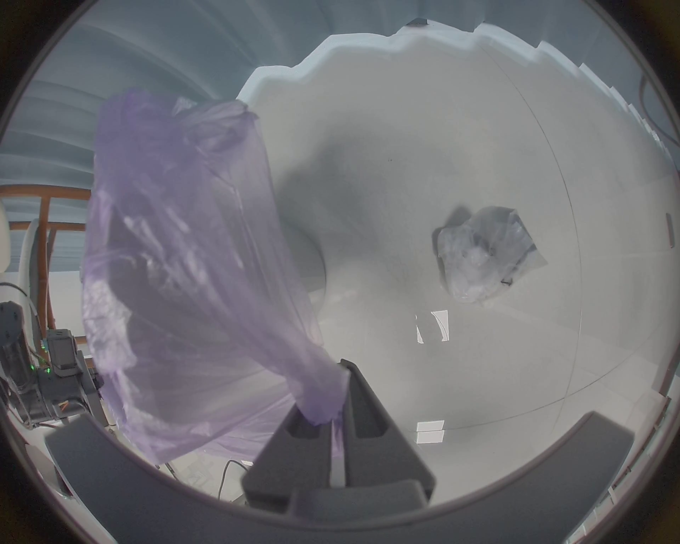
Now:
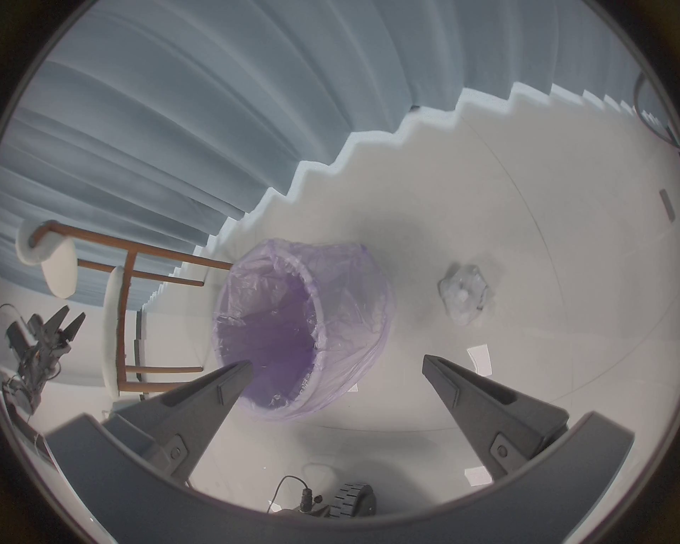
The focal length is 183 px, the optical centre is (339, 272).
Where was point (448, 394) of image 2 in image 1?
on the gripper
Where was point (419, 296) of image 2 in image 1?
[403, 249]
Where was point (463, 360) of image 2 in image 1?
[455, 349]
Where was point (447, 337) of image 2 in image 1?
[438, 316]
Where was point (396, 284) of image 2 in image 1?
[369, 227]
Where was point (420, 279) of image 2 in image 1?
[407, 224]
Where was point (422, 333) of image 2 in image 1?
[401, 306]
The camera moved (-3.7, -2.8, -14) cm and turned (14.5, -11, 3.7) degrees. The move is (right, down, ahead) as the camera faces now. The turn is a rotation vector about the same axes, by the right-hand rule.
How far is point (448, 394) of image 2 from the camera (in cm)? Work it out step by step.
In image 1: it moves with the camera, so can't triangulate
Depth ≈ 6.8 cm
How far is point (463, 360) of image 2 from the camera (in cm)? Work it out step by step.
In image 1: (455, 349)
Lens distortion: too large to triangulate
Depth ≈ 28.4 cm
